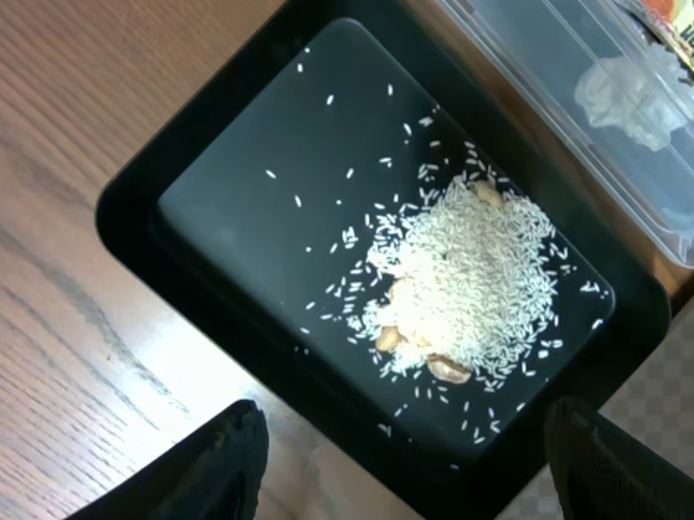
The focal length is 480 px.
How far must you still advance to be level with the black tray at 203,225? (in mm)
Roughly 180 millimeters ahead of the tips.
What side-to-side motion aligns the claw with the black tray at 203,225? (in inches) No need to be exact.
4 inches to the left, roughly.
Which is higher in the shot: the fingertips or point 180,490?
In the shot, the fingertips appear higher than point 180,490.
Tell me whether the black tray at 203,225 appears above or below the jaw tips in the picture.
The black tray at 203,225 appears above the jaw tips in the picture.
